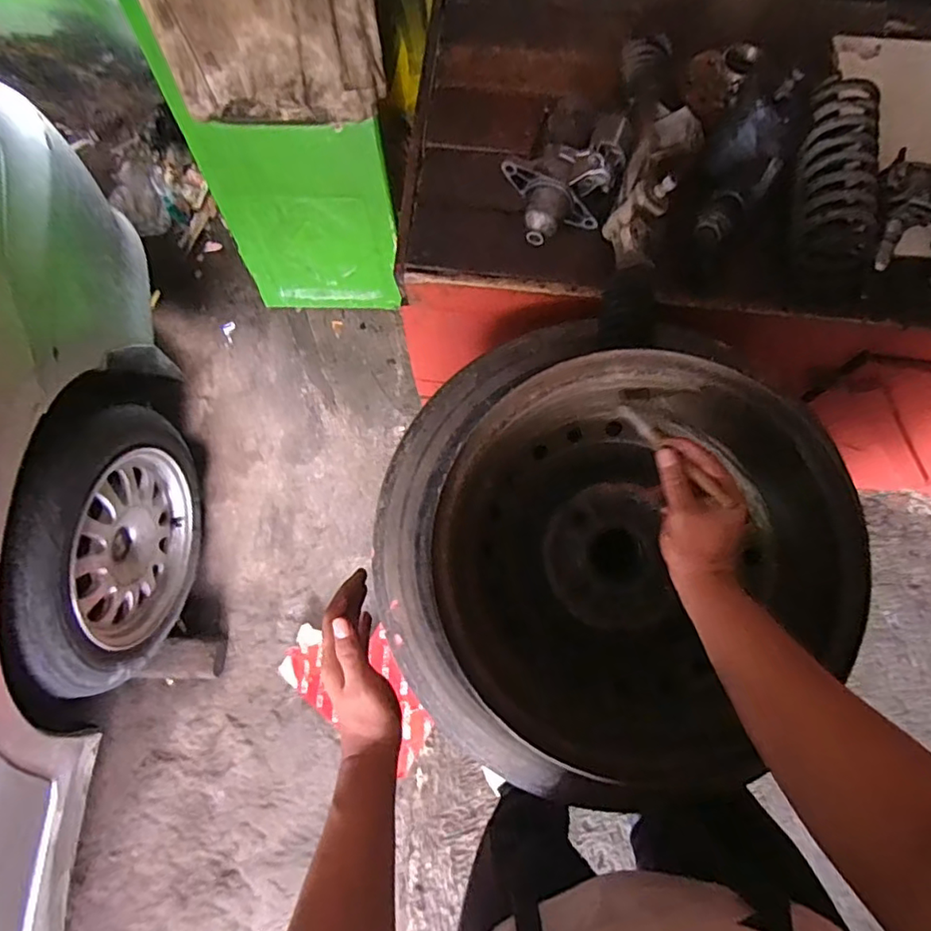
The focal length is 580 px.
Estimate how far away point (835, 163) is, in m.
0.692
